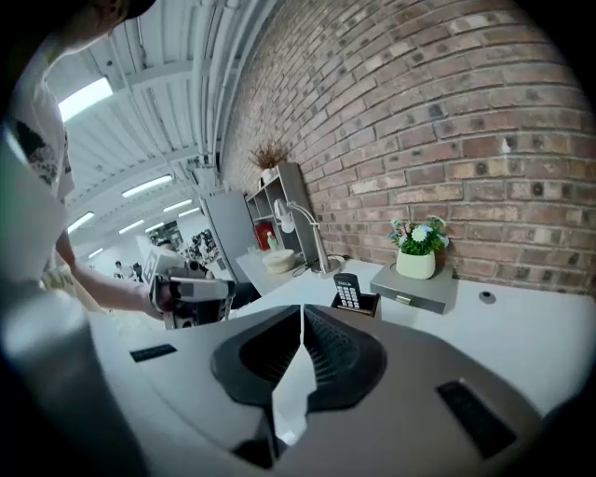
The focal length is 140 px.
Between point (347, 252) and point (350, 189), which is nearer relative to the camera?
point (350, 189)

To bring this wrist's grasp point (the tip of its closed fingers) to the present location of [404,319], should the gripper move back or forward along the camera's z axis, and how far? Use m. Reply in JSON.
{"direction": "forward", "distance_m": 0.196}

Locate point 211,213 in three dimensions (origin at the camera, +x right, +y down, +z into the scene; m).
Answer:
(-1.122, -0.286, 1.566)

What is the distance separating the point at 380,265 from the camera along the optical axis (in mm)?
582

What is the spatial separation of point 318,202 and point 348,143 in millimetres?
350

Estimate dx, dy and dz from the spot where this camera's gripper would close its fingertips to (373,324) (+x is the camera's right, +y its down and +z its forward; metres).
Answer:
(0.050, 0.000, -0.034)

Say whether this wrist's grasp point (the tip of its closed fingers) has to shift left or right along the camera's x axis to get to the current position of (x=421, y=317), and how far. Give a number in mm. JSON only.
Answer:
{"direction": "right", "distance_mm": 326}

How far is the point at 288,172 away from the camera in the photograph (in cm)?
74.7

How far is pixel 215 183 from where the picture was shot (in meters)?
3.644

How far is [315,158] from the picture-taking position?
2.175 ft

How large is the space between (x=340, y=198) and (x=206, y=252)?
17.591 feet

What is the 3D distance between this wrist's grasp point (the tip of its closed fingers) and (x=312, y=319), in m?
0.020

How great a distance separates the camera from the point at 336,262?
683 millimetres

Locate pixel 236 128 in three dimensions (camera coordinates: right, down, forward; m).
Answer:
(-0.804, -1.318, 1.371)

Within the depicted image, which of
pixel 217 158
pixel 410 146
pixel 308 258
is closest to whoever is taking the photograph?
pixel 410 146

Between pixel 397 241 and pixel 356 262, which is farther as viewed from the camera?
pixel 356 262

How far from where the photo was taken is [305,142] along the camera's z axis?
0.661 meters

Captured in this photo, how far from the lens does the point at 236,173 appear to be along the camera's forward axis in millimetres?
1984

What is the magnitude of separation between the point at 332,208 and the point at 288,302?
0.490m

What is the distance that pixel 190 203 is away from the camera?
3917mm

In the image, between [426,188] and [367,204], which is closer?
[426,188]

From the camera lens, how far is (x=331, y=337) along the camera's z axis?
7.8cm

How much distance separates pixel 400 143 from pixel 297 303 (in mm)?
665

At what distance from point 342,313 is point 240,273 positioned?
6.310 ft

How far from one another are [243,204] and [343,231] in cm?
151.4

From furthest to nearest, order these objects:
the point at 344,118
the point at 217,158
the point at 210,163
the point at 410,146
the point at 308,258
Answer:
the point at 217,158 > the point at 210,163 > the point at 308,258 > the point at 344,118 > the point at 410,146

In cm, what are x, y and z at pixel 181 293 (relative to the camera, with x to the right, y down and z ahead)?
(-16.8, 7.9, 15.3)
